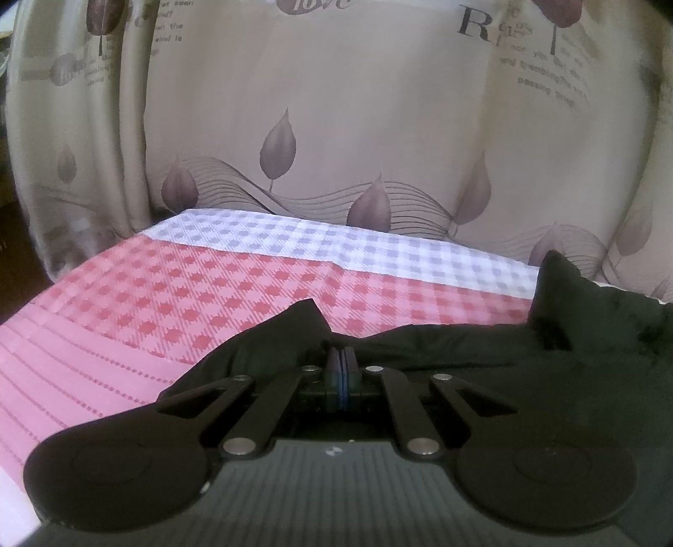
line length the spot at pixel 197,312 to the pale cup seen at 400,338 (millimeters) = Not in frame
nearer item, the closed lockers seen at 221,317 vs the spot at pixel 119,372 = Not found
